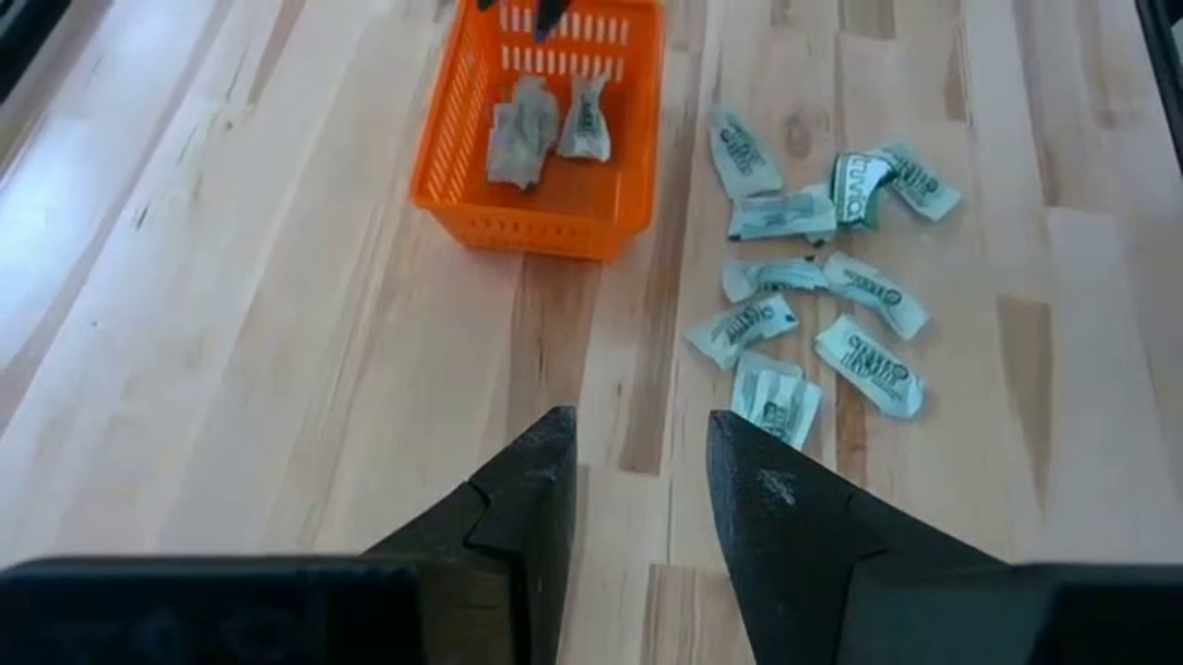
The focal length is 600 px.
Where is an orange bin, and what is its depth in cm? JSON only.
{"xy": [614, 45], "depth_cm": 34.8}
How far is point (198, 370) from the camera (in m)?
0.294
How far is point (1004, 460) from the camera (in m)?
0.299
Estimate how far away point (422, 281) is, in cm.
31.8
